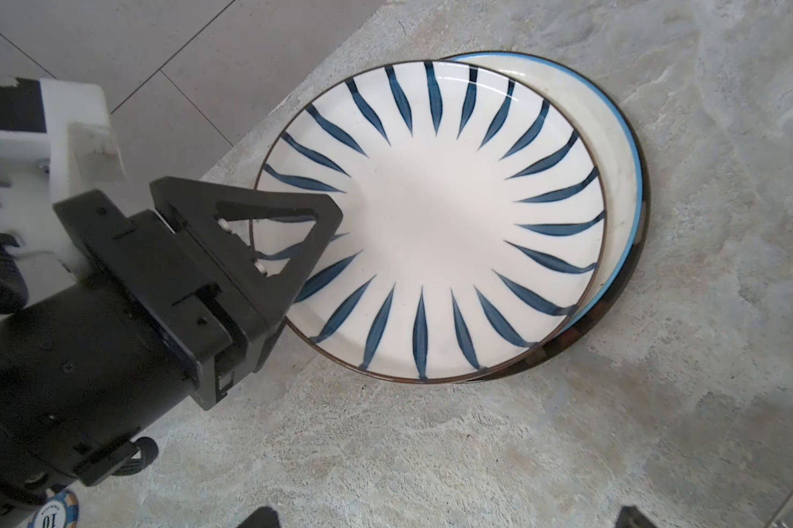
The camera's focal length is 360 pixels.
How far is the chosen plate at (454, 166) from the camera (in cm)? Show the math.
Actual size ~ 21.6 cm
Opposite edges: (399, 63), (476, 377)
Size in the image = sqrt((476 - 399)**2 + (377 - 63)**2) = 323 px
Depth = focal length * actual size / size in the image = 360 * 21.6 / 323 = 24.1 cm
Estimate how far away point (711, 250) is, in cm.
21.7
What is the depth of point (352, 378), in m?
0.244
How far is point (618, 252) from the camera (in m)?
0.214
